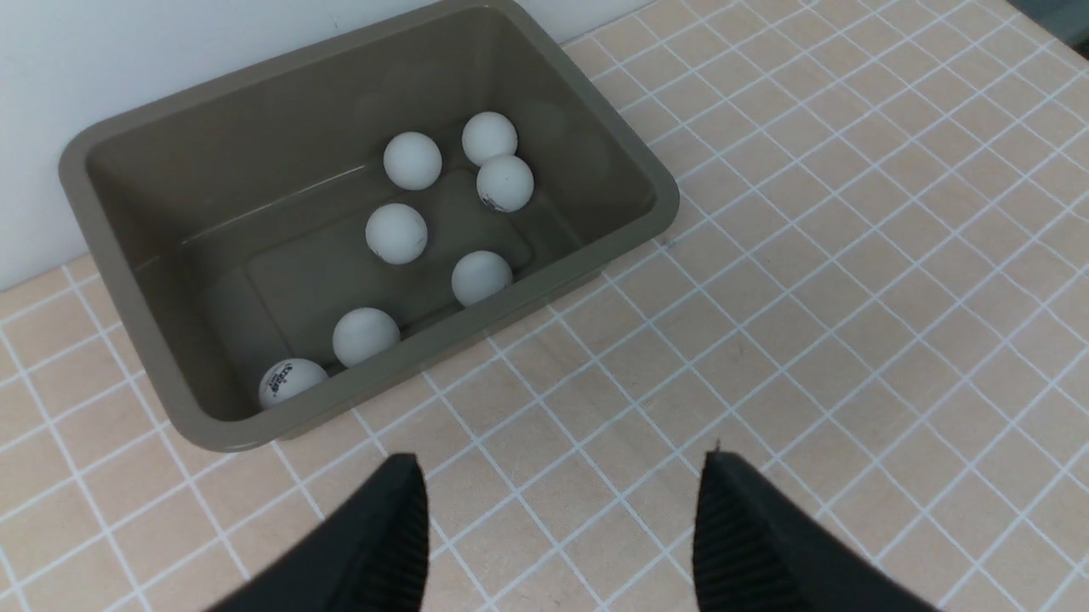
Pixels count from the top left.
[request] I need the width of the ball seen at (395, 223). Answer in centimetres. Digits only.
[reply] 3.9
